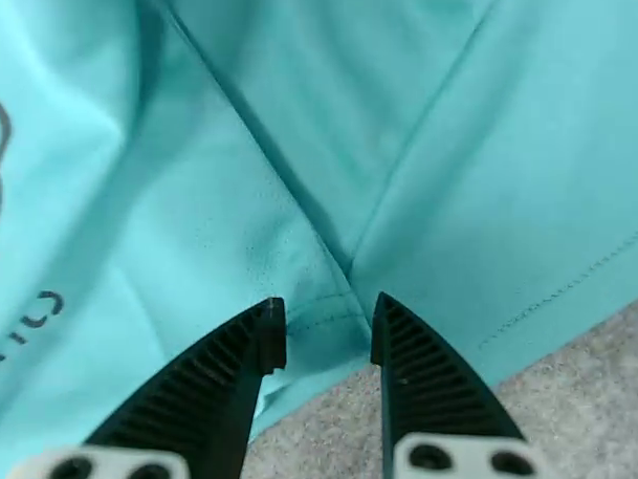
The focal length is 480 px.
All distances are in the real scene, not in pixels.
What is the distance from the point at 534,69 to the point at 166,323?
0.13m

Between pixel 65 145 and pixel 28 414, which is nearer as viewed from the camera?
pixel 65 145

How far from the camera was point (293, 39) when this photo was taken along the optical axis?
0.421 feet

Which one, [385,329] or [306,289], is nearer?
[385,329]

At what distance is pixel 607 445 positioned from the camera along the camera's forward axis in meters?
0.16

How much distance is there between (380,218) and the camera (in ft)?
0.46

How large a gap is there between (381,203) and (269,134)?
38 mm

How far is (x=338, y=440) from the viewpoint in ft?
0.53

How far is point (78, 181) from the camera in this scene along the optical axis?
0.13 metres

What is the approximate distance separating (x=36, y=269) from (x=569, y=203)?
0.16 m

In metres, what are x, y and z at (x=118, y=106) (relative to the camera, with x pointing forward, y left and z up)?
(0.121, 0.051, 0.034)

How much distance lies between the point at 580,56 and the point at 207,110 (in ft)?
0.33

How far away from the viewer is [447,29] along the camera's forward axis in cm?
12.8

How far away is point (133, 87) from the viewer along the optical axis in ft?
0.40

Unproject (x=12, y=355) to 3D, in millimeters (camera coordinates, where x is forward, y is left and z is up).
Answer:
(150, 98, -37)

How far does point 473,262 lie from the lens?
0.14 m

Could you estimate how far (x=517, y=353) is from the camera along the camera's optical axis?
0.498ft

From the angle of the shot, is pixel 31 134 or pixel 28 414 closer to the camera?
pixel 31 134

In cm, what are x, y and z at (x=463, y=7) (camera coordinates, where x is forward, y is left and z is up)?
(12.6, -3.8, 6.1)

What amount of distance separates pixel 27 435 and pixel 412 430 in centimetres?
13.5
